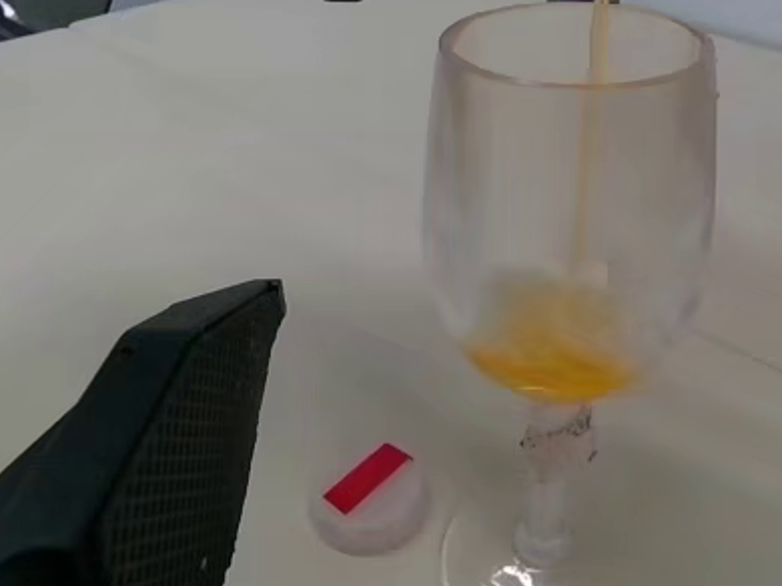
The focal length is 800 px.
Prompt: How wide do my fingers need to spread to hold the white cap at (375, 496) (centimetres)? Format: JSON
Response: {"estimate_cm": 3.7}

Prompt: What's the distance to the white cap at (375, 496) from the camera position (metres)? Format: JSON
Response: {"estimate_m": 0.254}

